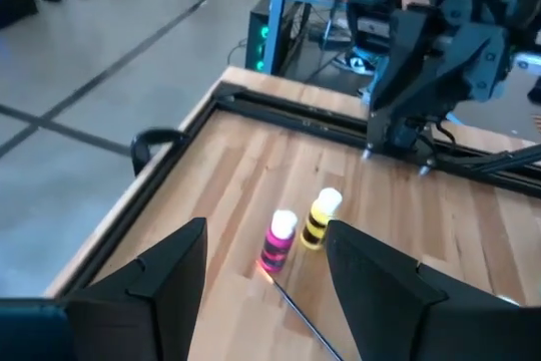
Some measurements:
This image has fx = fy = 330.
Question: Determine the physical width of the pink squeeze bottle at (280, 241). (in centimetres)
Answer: Approximately 3.2 centimetres.

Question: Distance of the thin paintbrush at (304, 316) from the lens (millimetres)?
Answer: Somewhere near 391 millimetres.

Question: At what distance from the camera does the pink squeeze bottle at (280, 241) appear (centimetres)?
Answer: The camera is 37.9 centimetres from the pink squeeze bottle at (280, 241).

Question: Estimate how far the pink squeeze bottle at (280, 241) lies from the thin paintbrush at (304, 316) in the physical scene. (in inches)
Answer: 3.9 inches

